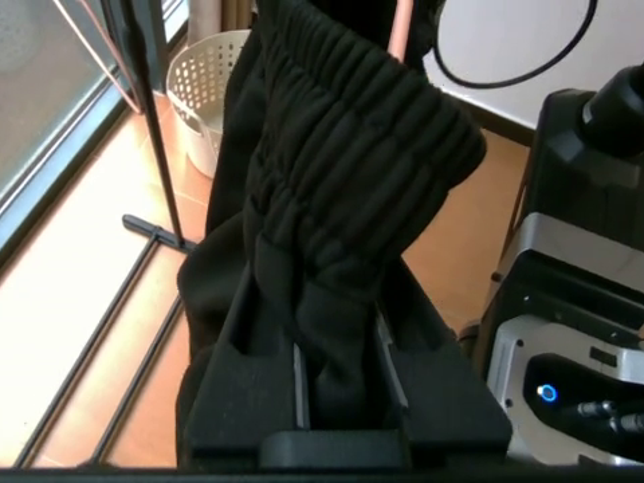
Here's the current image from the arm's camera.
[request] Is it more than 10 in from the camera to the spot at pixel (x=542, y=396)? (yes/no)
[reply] Yes.
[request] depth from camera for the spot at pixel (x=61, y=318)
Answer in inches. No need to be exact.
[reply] Looks like 49 in.
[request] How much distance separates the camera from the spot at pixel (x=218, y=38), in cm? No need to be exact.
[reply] I'd estimate 137 cm.
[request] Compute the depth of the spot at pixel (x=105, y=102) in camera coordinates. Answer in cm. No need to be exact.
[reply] 153 cm from the camera.
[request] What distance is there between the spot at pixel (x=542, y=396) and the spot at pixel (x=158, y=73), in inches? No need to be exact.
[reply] Somewhere around 63 in.
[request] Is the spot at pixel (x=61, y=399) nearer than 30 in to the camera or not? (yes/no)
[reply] No.
